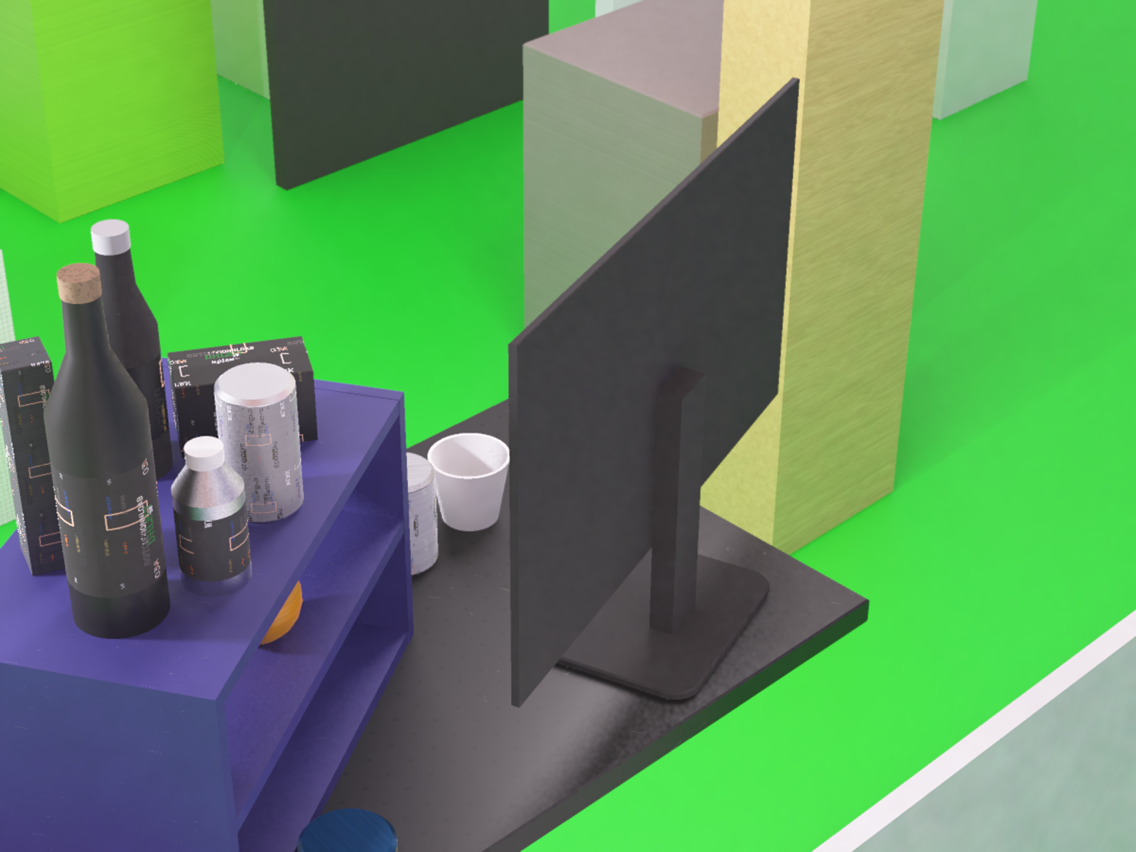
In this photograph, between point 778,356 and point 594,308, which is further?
point 778,356

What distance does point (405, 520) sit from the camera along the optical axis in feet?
6.743

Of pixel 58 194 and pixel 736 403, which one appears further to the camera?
pixel 58 194

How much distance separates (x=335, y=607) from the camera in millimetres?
1934

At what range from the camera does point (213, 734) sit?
5.369 feet

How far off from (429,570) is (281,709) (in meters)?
0.436

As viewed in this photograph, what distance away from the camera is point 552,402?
1781 mm

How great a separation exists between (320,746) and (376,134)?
3056mm

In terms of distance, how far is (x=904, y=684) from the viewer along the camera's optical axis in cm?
333.1

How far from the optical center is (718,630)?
213.2 centimetres

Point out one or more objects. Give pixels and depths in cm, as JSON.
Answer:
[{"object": "box", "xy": [30, 451], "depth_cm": 168.9}, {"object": "can", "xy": [261, 437], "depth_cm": 176.2}]

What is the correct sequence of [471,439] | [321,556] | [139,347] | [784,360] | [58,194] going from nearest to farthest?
[139,347] < [321,556] < [471,439] < [784,360] < [58,194]

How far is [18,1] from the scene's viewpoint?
4378mm

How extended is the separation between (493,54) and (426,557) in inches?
117.84

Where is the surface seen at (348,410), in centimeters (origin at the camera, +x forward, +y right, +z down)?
(196.4, -19.8, -1.4)

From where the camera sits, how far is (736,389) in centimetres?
220.0

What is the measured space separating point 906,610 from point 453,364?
3.535 feet

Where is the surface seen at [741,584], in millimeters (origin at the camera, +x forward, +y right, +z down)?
(2197, 176, 161)
